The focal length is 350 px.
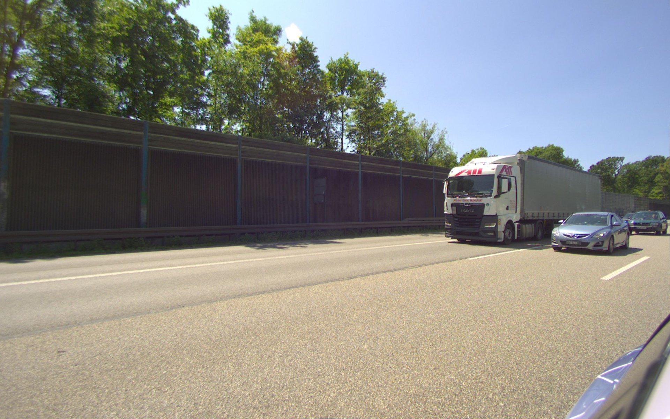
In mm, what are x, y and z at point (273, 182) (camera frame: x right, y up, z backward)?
(-2854, 1104, -17301)

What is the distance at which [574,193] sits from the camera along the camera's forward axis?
67.4 ft

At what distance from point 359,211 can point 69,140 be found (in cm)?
1441

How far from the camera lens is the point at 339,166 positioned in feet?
66.7

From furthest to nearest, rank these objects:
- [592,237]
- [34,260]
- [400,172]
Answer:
[400,172] → [592,237] → [34,260]

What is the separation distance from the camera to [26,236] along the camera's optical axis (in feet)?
33.8

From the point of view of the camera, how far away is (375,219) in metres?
22.0

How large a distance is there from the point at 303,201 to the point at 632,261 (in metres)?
13.3

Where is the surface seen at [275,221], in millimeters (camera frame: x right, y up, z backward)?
(-2767, -784, -17300)

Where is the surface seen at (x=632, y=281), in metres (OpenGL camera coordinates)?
(6.30, -1.51, -7.22)

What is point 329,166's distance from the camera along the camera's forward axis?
19.8 meters

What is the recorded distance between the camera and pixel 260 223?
1673cm

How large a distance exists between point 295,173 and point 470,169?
335 inches

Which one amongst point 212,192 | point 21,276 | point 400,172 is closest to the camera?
point 21,276

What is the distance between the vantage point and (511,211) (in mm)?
15176

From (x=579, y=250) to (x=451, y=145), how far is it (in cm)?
3323

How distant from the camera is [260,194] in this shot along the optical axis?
16.8 meters

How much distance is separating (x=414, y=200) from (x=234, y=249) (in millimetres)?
15664

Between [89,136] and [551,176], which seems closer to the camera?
[89,136]

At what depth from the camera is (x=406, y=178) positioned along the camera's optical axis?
24.2 meters

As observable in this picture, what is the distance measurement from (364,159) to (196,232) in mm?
11586

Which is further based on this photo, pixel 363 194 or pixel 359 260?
pixel 363 194

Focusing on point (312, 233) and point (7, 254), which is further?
point (312, 233)
